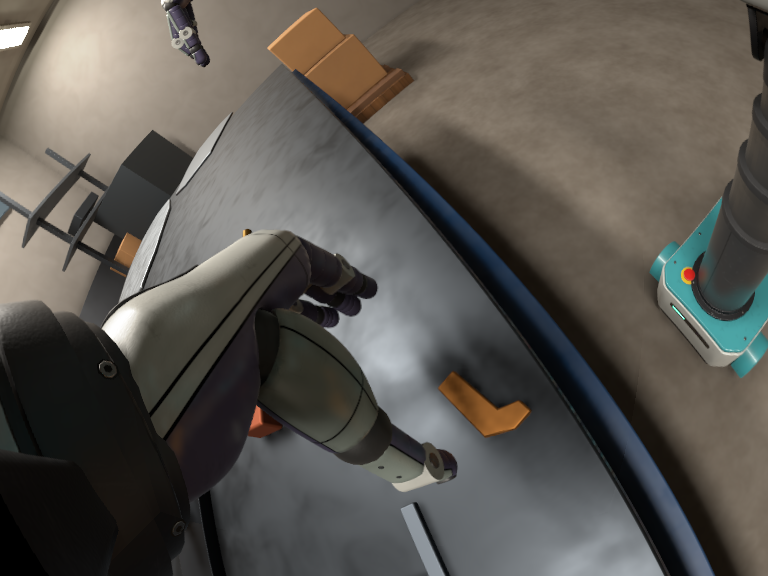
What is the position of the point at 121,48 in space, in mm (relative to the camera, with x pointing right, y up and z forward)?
(-3425, 3125, 2519)

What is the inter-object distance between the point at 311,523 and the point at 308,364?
0.220 meters

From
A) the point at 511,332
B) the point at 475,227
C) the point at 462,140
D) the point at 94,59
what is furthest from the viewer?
the point at 94,59

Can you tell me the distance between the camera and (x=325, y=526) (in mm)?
207

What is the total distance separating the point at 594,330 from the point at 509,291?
2.652 ft

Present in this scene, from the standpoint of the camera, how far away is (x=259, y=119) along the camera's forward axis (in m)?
0.947

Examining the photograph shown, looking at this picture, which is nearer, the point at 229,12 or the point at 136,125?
the point at 229,12

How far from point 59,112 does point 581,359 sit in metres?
5.870

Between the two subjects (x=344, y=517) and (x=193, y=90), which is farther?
(x=193, y=90)

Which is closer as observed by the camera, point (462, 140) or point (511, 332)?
point (511, 332)

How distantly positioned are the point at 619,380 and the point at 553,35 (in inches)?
84.42

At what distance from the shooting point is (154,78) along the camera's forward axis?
9.956 feet

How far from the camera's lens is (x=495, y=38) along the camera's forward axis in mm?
1903

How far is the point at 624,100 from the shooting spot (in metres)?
1.081

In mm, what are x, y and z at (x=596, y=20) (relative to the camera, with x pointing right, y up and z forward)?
(1420, 1788, 1365)

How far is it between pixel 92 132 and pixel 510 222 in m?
5.372

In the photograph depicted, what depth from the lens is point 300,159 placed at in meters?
0.524

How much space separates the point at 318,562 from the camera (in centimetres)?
19.4

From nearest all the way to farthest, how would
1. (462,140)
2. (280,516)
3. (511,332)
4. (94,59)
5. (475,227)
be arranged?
(511,332) → (280,516) → (475,227) → (462,140) → (94,59)

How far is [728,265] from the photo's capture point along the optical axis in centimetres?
38.4

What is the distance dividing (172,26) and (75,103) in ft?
17.131

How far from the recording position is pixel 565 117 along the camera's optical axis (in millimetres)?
1260

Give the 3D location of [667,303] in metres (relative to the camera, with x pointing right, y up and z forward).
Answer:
(0.749, -0.041, 0.649)
